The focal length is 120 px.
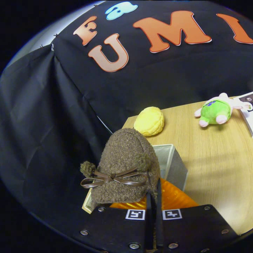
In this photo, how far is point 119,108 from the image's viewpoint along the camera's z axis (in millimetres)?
913

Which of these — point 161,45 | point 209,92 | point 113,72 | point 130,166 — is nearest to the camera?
point 130,166

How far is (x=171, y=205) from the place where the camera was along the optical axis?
0.070 metres

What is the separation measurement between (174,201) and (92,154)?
0.920 metres

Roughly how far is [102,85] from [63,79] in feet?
1.293

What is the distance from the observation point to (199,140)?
1.208 feet

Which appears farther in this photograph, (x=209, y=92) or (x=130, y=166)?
(x=209, y=92)

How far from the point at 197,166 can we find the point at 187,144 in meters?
0.120

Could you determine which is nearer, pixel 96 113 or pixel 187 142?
pixel 187 142

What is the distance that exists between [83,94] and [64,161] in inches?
24.70

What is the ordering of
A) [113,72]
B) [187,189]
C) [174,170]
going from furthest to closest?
[113,72] → [187,189] → [174,170]

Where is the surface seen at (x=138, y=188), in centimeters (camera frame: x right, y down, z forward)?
(0.8, 6.9, 9.8)

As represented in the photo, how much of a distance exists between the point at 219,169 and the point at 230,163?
0.142ft

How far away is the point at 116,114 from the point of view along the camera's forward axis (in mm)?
967

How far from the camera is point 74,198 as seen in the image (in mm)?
649

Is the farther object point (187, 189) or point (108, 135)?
point (108, 135)

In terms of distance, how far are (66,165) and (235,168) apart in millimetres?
954

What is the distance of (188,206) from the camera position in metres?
0.064

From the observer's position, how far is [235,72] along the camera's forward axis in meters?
0.345

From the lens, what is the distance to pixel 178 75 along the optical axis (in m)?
0.548

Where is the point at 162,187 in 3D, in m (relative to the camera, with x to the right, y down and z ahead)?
(0.035, 0.077, 0.105)

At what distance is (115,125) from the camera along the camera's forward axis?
3.452ft

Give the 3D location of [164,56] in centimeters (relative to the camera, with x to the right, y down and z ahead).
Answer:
(17.8, -45.3, 50.0)
